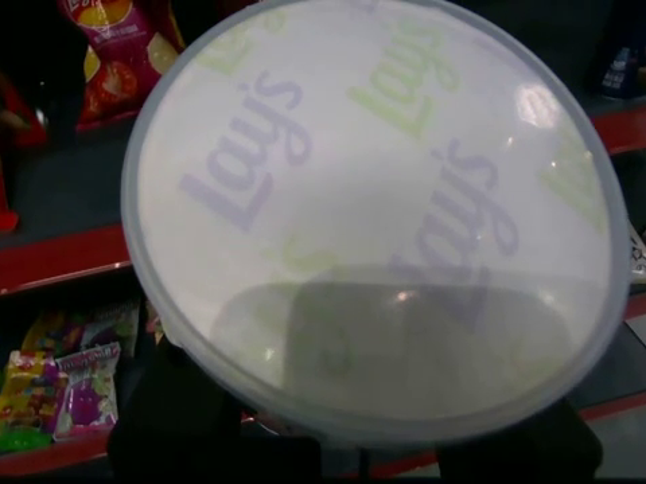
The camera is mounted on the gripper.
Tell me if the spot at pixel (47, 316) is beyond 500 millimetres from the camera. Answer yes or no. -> yes
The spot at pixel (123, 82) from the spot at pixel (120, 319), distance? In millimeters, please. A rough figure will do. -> around 479 millimetres
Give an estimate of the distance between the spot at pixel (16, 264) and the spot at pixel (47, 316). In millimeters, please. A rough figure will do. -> around 523 millimetres
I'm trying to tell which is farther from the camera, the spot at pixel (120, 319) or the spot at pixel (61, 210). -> the spot at pixel (120, 319)
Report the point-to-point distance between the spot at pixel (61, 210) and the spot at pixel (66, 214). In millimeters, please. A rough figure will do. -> around 11 millimetres
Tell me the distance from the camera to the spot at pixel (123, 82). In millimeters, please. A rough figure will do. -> around 466 millimetres
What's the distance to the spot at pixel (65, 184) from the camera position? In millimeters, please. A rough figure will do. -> around 423 millimetres
